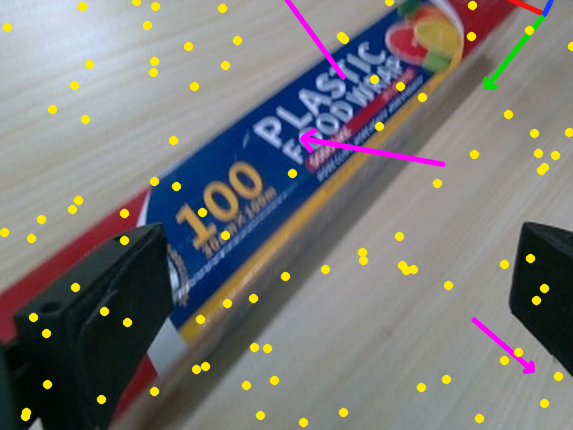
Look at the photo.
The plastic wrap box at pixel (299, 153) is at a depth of 151 millimeters.
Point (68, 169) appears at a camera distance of 194 millimeters.
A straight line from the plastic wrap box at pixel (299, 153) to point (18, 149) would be 143 millimeters long.
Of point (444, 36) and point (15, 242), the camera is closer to point (15, 242).
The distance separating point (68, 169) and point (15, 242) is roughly 42 millimeters.
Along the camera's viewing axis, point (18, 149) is 194 millimeters out.
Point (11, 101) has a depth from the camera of 206 millimeters.
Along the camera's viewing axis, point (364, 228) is 204 millimeters out.
